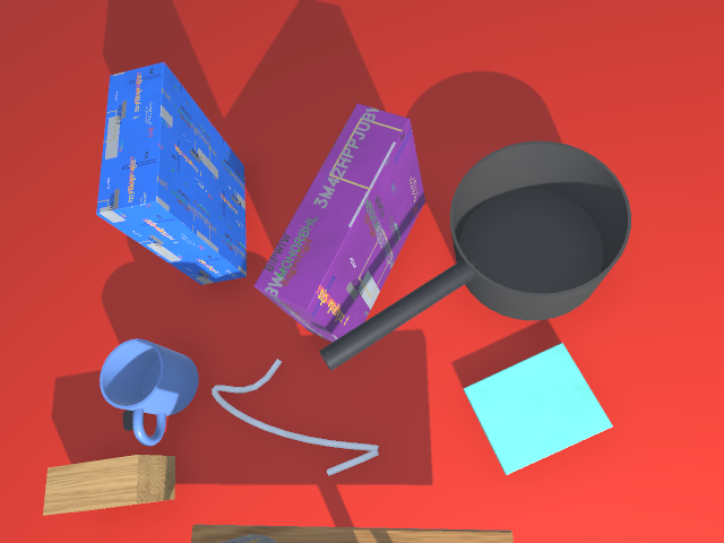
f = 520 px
What's the z-distance of the box at (172, 177) from the camera?
Answer:
As far as I can tell, the box at (172, 177) is 51.2cm from the camera.
Between pixel (256, 69) and pixel (171, 78), which is nearer the lens?
Answer:
Comparing pixel (171, 78) and pixel (256, 69), the smaller distance from the camera belongs to pixel (171, 78).
Report the depth value at the pot at (519, 240).
Answer:
In camera coordinates, the pot at (519, 240) has a depth of 60.1cm.
How far is the block at (110, 483) from me, looking through this camera?
Answer:
From the lens, the block at (110, 483) is about 52.8cm away.
From the camera, how far is pixel (264, 275)?
Answer:
The scene depth at pixel (264, 275) is 46.8cm.
